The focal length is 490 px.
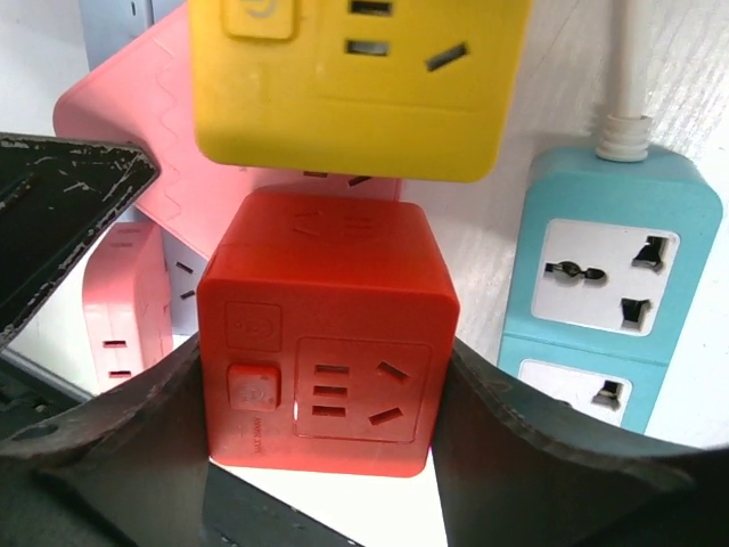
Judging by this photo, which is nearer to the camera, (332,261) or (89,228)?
(332,261)

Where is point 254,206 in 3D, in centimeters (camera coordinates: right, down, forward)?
(-3.2, -2.0, 14.3)

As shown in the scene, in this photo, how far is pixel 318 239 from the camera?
0.412 ft

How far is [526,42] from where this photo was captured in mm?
156

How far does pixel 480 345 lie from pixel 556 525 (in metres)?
0.141

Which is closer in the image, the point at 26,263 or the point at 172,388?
the point at 172,388

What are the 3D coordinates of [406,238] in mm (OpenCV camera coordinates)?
(11, -9, 132)

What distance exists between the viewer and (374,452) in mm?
124

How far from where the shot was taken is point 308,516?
0.964 feet

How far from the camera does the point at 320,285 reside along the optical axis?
106mm

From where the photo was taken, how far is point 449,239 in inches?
7.49

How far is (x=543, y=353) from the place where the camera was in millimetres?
163

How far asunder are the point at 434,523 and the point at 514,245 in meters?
0.160

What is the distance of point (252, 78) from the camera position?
0.322ft

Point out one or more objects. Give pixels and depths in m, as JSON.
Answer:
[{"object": "red cube plug", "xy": [328, 285], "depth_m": 0.106}]

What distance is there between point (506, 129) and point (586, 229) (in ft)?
0.149

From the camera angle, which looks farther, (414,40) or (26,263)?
(26,263)
